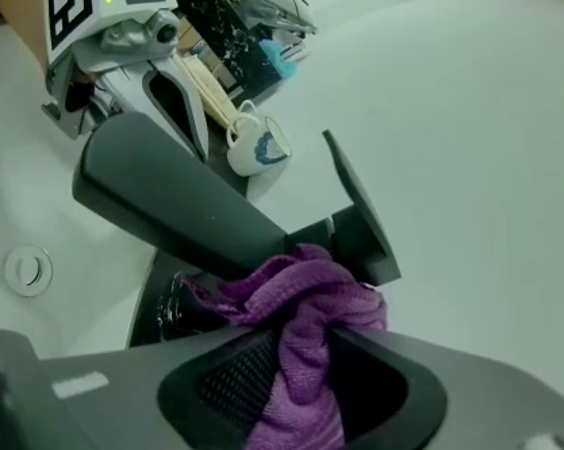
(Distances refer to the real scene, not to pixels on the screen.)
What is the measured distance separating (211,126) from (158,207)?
32.7cm

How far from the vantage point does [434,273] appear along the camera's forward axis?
12.8cm

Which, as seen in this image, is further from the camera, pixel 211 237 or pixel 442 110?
pixel 442 110

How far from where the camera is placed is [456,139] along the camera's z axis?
6.75 inches

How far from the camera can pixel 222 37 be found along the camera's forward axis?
0.54m

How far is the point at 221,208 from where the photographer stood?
0.09 metres

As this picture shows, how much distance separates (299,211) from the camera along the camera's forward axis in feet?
0.85

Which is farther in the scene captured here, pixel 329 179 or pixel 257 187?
pixel 257 187

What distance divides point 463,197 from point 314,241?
0.15 metres

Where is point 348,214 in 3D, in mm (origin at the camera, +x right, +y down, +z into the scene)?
(37, -6, 109)

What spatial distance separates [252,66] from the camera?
24.84 inches

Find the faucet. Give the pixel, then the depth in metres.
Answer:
(177, 210), 0.072 metres

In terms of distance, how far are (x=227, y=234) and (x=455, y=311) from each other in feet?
0.50

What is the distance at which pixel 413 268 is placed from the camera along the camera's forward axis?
0.461 ft

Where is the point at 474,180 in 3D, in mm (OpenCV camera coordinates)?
(177, -41, 139)

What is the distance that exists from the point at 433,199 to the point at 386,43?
0.67m

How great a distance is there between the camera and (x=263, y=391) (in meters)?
0.08

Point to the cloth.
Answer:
[295,339]

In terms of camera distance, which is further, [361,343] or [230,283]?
[230,283]
